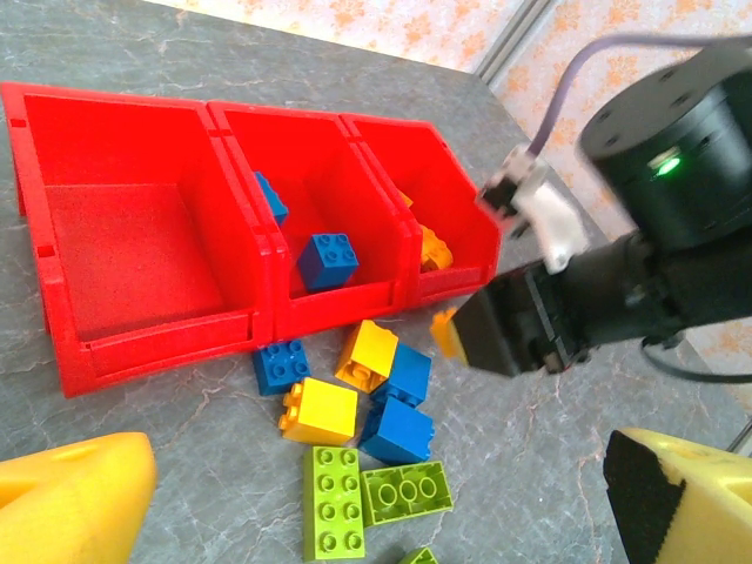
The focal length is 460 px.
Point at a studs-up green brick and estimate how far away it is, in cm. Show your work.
Position in the image: (333, 505)
Edges: (303, 504), (360, 502)
Apparent size = sqrt((360 - 303)^2 + (504 - 502)^2) = 57 px
True size ≈ 3.5 cm
Distance from the camera = focal length * true size / apparent size = 460 * 3.5 / 57 = 28.2 cm
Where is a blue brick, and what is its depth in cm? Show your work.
Position in the image: (280, 364)
Edges: (256, 374), (306, 362)
Apparent size = sqrt((306 - 256)^2 + (374 - 362)^2) = 51 px
True size ≈ 3.5 cm
Distance from the camera = focal length * true size / apparent size = 460 * 3.5 / 51 = 31.6 cm
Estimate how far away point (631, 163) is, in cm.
18.8
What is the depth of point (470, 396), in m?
0.405
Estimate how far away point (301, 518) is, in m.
0.283
